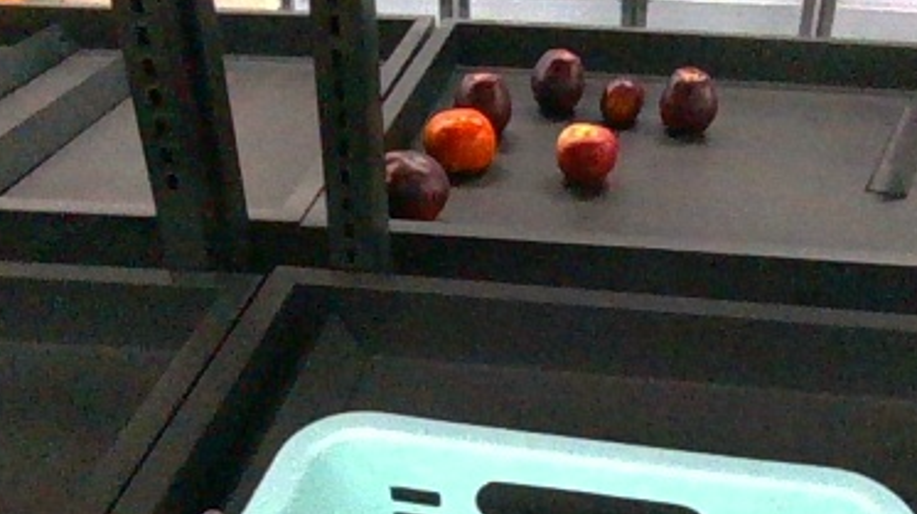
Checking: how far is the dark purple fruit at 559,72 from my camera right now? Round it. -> 138 centimeters
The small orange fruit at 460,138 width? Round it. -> 9 centimeters
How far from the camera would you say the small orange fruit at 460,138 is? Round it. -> 118 centimeters
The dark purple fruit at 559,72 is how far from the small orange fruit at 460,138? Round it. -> 27 centimeters
